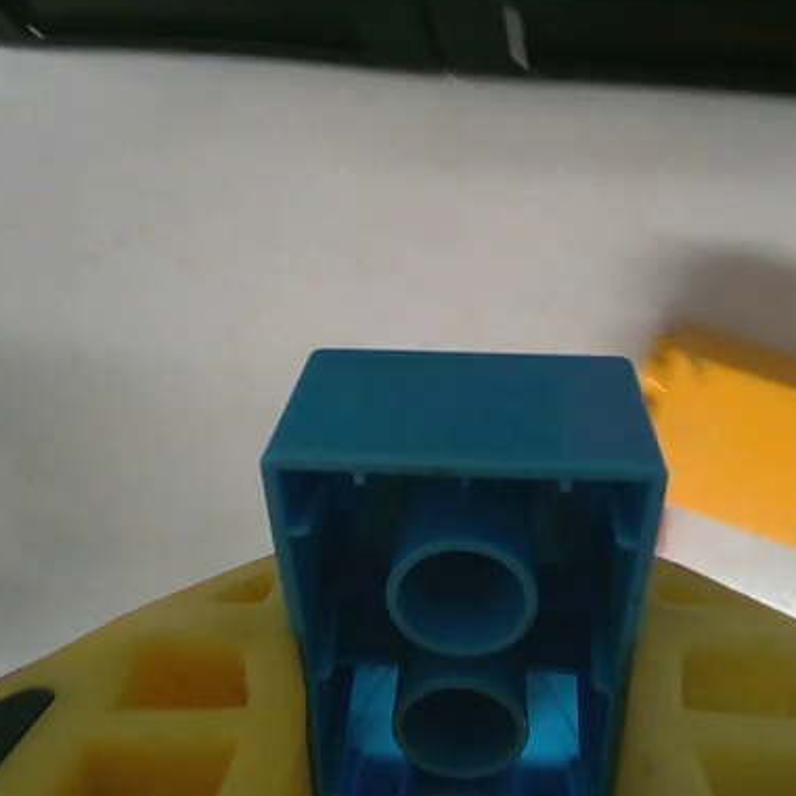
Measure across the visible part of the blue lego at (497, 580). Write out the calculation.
Actual size ≈ 3.1 cm
Endpoints: (283, 580), (646, 580)
Size in pixels = 646 - 283 = 363 px
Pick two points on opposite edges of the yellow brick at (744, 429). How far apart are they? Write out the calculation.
Actual size ≈ 3.8 cm
Endpoints: (714, 517), (772, 350)
Size in pixels = sqrt((772 - 714)^2 + (517 - 350)^2) = 177 px
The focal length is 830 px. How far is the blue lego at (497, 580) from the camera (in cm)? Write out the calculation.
Distance from the camera = focal length * actual size / size in pixels = 830 * 3.1 / 363 = 7.1 cm
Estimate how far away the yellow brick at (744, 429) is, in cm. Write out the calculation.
Distance from the camera = focal length * actual size / size in pixels = 830 * 3.8 / 177 = 17.8 cm
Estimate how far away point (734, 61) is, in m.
0.15
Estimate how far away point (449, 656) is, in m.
0.08
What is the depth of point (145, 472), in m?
0.25
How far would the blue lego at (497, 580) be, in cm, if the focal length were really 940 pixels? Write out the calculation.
Distance from the camera = focal length * actual size / size in pixels = 940 * 3.1 / 363 = 8.0 cm
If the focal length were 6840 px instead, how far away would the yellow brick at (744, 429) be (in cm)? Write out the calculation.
Distance from the camera = focal length * actual size / size in pixels = 6840 * 3.8 / 177 = 146.8 cm
